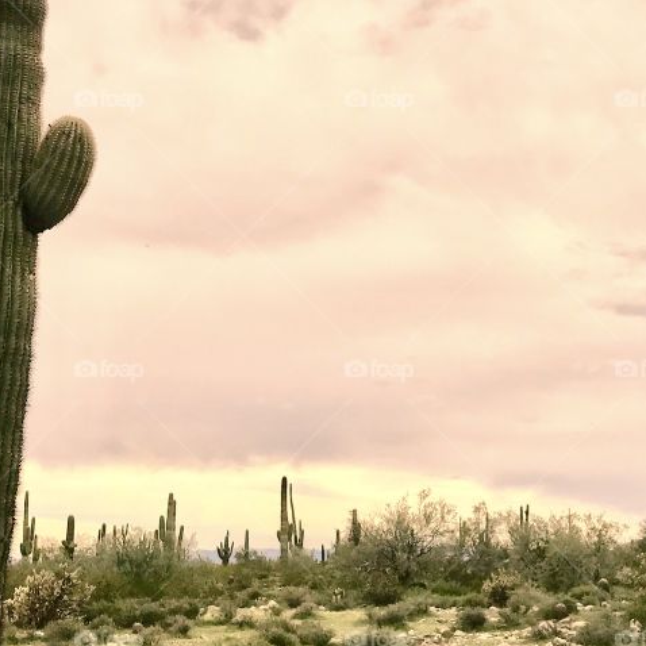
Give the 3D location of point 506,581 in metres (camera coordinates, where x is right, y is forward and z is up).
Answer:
(5.59, 32.89, -7.91)

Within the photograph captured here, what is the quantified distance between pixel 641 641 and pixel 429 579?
597 inches

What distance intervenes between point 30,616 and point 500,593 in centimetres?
1381

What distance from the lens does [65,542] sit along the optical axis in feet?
138

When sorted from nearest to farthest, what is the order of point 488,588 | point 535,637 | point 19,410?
point 19,410, point 535,637, point 488,588

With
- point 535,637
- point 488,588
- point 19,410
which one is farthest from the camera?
point 488,588

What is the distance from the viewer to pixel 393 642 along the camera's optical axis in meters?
23.8

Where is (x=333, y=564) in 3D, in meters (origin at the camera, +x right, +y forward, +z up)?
(0.38, 39.65, -8.85)

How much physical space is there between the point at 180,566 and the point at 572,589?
13.7 m

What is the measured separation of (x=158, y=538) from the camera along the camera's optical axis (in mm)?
40122

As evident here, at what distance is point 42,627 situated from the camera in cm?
2693

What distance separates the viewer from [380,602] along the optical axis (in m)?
32.1

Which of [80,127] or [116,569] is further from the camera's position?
[116,569]

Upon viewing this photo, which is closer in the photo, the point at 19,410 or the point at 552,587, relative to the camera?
the point at 19,410

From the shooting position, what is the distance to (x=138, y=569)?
3546 cm

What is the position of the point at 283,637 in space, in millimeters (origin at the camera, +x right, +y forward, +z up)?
(-862, 23555, -6846)

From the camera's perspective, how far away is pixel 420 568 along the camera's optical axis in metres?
37.4

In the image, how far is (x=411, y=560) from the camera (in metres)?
37.1

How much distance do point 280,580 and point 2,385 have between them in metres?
31.2

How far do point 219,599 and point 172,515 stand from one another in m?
9.96

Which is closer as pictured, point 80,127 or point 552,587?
point 80,127

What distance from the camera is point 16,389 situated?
27.5 feet

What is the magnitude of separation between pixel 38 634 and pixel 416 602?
11.4 meters
